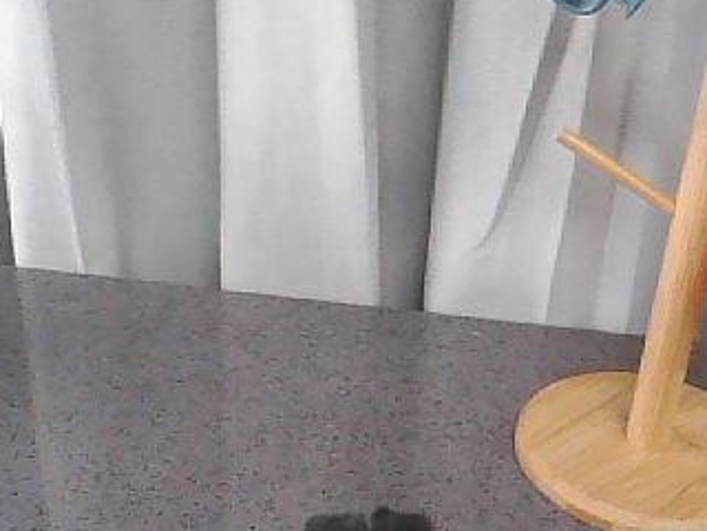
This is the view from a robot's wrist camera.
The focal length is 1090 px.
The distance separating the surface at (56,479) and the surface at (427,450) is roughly 18 cm.
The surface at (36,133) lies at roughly 67 cm from the camera.
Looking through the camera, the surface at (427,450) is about 55 cm away.
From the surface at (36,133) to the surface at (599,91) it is 33 cm.
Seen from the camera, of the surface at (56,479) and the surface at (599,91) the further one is the surface at (599,91).
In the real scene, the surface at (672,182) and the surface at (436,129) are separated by 14 cm, point to point.
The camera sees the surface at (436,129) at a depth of 66 cm.
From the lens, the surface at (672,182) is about 63 cm away.
